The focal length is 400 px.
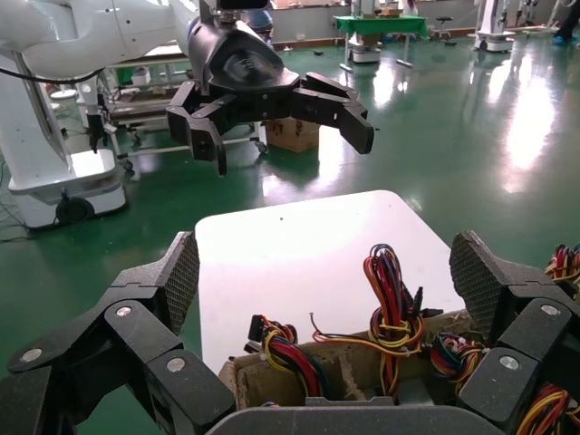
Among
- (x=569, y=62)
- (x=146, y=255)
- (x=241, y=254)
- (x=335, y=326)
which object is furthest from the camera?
(x=569, y=62)

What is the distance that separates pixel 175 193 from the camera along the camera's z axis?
94.49 inches

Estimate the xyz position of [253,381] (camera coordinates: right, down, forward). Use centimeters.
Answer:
(-3.2, 14.5, 34.6)

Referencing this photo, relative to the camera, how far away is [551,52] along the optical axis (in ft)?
17.782

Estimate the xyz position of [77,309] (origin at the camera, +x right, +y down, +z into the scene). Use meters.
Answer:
(-0.866, 0.375, 1.611)

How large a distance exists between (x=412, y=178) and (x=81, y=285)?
6.233ft

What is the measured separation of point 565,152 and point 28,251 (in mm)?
3370

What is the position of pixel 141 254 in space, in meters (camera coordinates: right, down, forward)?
(-0.711, 0.177, 1.905)

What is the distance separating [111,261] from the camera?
1870 mm

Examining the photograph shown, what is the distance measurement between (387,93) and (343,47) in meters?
2.331

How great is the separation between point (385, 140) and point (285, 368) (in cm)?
283.1

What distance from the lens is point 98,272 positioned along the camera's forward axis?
1805 mm

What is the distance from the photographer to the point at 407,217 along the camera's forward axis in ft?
3.256

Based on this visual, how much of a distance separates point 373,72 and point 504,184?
2883mm

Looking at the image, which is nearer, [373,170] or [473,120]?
[373,170]

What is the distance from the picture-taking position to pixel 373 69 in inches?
192.50

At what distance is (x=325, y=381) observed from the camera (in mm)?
341

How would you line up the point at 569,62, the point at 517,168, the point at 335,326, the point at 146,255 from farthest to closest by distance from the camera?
the point at 569,62, the point at 517,168, the point at 146,255, the point at 335,326

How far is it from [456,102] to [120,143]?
9.827 ft

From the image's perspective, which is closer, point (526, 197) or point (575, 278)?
point (575, 278)

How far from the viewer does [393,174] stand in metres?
2.515

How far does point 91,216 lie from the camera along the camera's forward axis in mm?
2204
